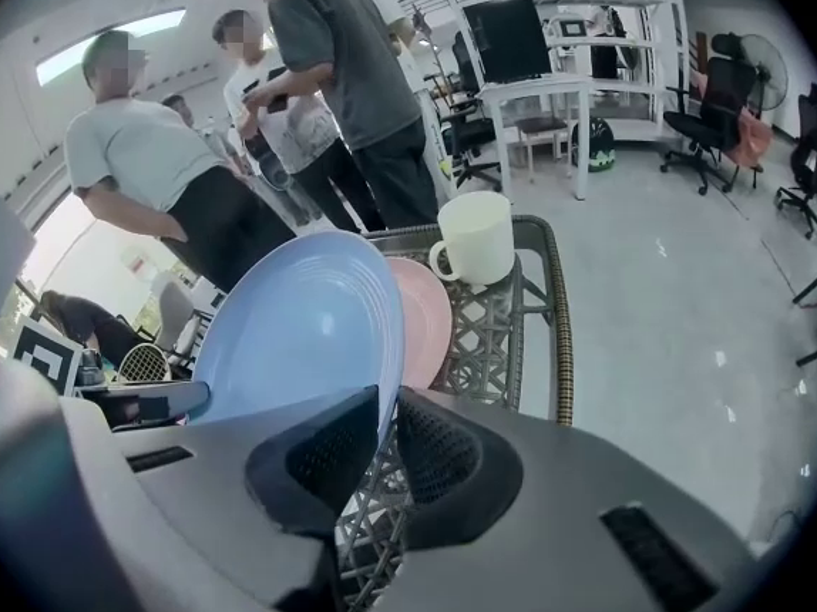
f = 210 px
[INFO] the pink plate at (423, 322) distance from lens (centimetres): 25
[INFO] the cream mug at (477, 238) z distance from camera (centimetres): 21
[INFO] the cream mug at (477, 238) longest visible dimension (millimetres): 115
